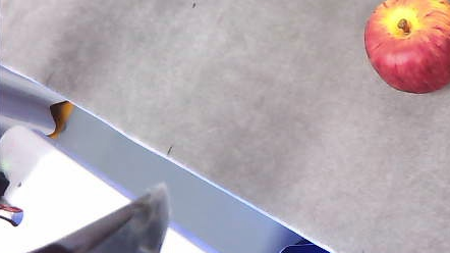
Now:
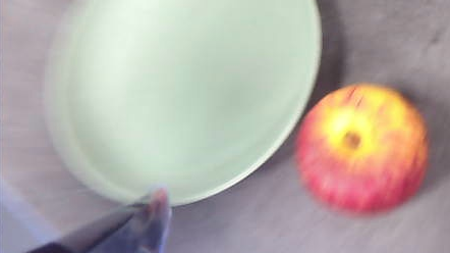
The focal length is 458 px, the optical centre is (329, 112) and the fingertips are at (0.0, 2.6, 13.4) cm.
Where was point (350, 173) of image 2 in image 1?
[406, 48]
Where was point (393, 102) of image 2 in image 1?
out of view
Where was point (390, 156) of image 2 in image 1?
[433, 30]
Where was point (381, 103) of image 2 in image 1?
out of view
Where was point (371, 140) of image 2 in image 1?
[417, 21]
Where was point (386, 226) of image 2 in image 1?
[444, 104]
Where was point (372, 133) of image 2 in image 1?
[417, 16]
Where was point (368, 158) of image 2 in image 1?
[417, 34]
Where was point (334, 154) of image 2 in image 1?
[393, 37]
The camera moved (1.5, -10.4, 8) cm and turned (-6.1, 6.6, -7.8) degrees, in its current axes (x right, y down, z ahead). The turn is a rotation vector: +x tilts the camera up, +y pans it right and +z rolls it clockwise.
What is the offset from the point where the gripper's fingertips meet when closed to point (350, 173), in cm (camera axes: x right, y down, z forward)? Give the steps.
Same point in image 1: (406, 48)
Lens distortion: small
Corrected for the turn = (406, 48) rotated by (6.1, -6.6, 7.8) degrees = (365, 6)
Parallax in y = 6 - 173 = -167 px
Pixels from centre = 6 - 112 = -106 px
Depth = (focal length * move down - pixels from centre * move ahead) / parallax = (458 * (-10.4) - (-106) * 8) / (-167) = (-4763.2 - (-848)) / (-167) = -3915.2 / (-167) = 23.4 cm
Right of the camera = (x - centre x) * depth / focal length = (350 - 329) * 23.4 / 458 = 1.1 cm
Down from the camera = (y - centre y) * depth / focal length = (173 - 112) * 23.4 / 458 = 3.1 cm
Offset = (right, down, depth) - fingertips = (1.1, 3.1, 23.4) - (0.0, 2.6, 13.4) = (1.1, 0.5, 10.0) cm
Between the fingers? no
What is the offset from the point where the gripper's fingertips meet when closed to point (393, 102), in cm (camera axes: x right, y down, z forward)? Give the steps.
Same point in image 1: out of view, so can't triangulate
Depth by eye ~ 23.5 cm
Right of the camera = (x - centre x) * depth / focal length = (393 - 329) * 23.5 / 458 = 3.3 cm
Down from the camera = (y - centre y) * depth / focal length = (102 - 112) * 23.5 / 458 = -0.5 cm
Offset = (right, down, depth) - fingertips = (3.3, -0.5, 23.5) - (0.0, 2.6, 13.4) = (3.3, -3.1, 10.1) cm
Between the fingers? no
